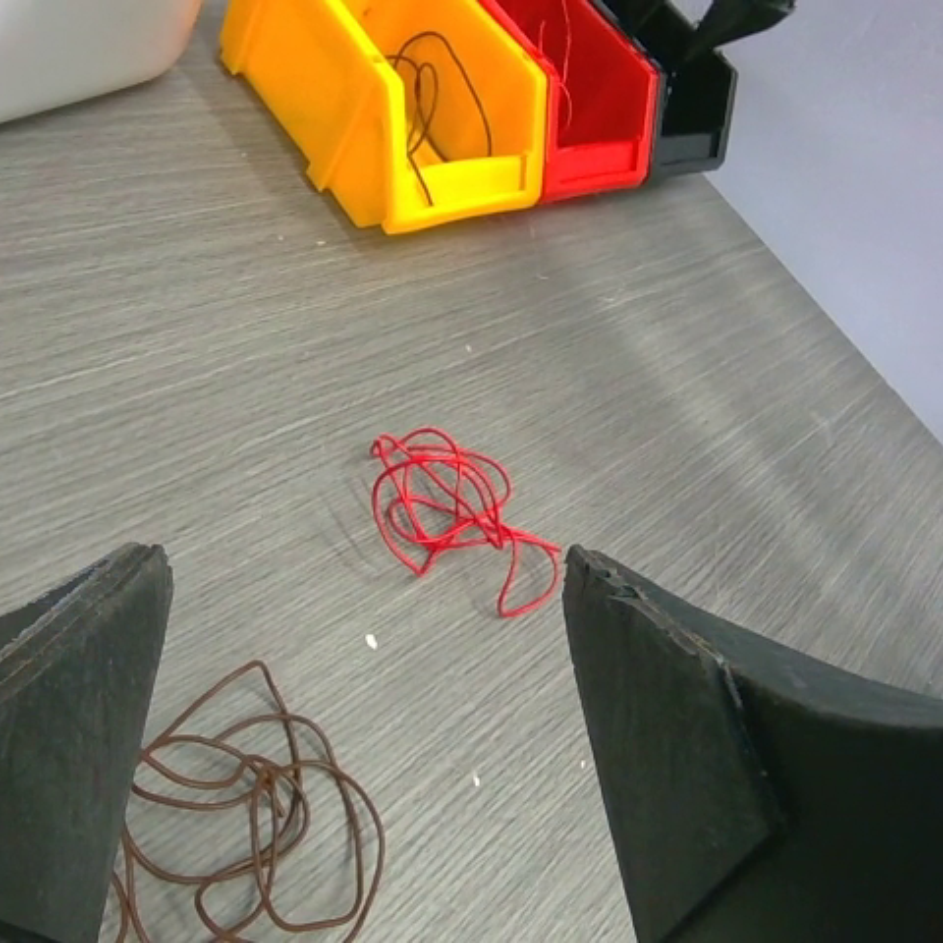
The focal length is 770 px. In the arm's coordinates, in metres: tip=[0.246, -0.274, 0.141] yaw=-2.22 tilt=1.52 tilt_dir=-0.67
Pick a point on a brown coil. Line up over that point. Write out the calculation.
Brown coil: at (274, 790)
Spot straight below the gripper: (211, 745)
Offset right in the picture ≈ 0.020 m
Offset up in the picture ≈ -0.012 m
Picture right, in the arm's axes = (cos(yaw), sin(yaw)) = (cos(-2.22), sin(-2.22)) = (-0.605, -0.797)
Picture up, in the arm's axes = (-sin(yaw), cos(yaw)) = (0.797, -0.605)
Move = offset right × picture right + offset up × picture up = 0.020 × (-0.605, -0.797) + (-0.012) × (0.797, -0.605) = (-0.022, -0.009) m
New position = tip + move = (0.246, -0.274) + (-0.022, -0.009) = (0.224, -0.283) m
Length of the move = √((-0.022)² + (-0.009)²) = 0.024 m
Lined up before moving (within 0.02 m)? 0.024 ≥ 0.02, so no
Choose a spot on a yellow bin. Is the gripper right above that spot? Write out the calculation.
Yellow bin: at (448, 126)
Spot straight below the gripper: (211, 745)
Offset right in the picture ≈ 0.084 m
Offset up in the picture ≈ 0.354 m
Picture right, in the arm's axes = (cos(yaw), sin(yaw)) = (cos(-2.22), sin(-2.22)) = (-0.605, -0.797)
Picture up, in the arm's axes = (-sin(yaw), cos(yaw)) = (0.797, -0.605)
Move = offset right × picture right + offset up × picture up = 0.084 × (-0.605, -0.797) + 0.354 × (0.797, -0.605) = (0.231, -0.281) m
New position = tip + move = (0.246, -0.274) + (0.231, -0.281) = (0.477, -0.555) m
Length of the move = √(0.231² + (-0.281)²) = 0.364 m
Lined up (within 0.02 m)? 0.364 ≥ 0.02, so no
